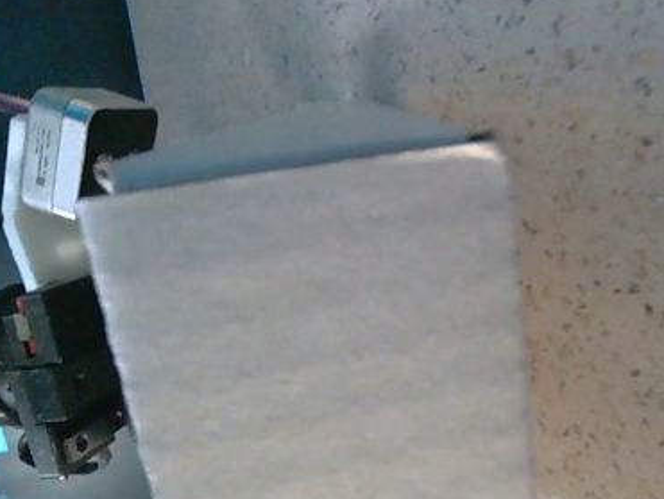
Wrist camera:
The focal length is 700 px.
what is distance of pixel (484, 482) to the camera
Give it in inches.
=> The camera is 2.3 inches from pixel (484, 482).
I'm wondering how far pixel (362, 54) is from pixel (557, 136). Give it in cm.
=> Just about 10.4 centimeters.
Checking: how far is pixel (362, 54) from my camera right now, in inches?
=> Its depth is about 9.8 inches.
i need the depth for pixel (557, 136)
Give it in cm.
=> The depth is 16.2 centimeters.
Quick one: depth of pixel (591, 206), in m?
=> Pixel (591, 206) sits about 0.155 meters away.
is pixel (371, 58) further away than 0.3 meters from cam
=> No.
